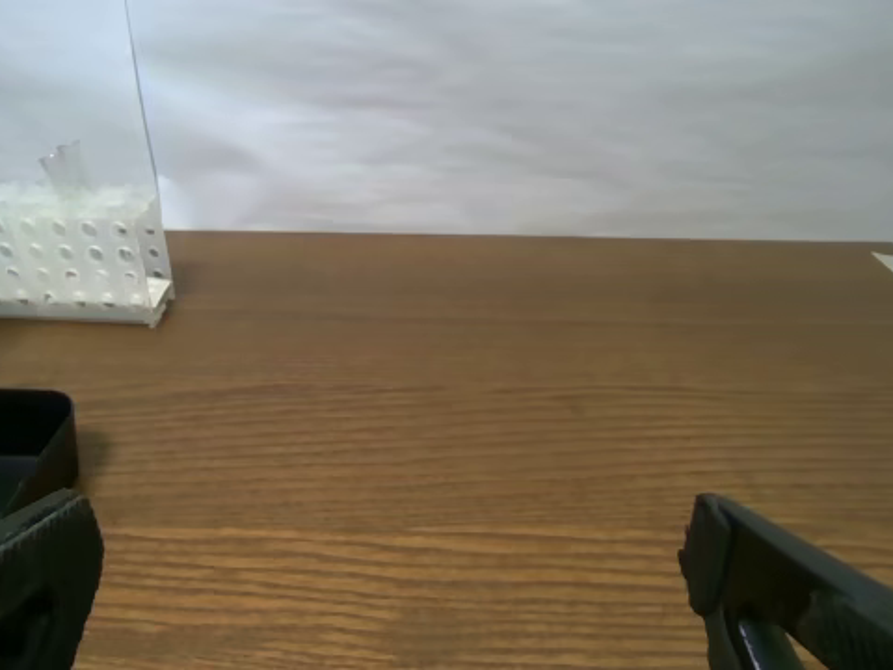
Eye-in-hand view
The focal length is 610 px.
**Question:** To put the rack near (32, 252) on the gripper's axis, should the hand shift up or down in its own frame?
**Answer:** down

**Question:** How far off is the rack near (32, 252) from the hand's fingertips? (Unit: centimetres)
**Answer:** 44.1

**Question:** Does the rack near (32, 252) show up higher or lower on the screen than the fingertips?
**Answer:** higher

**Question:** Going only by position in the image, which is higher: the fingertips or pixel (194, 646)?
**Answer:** the fingertips

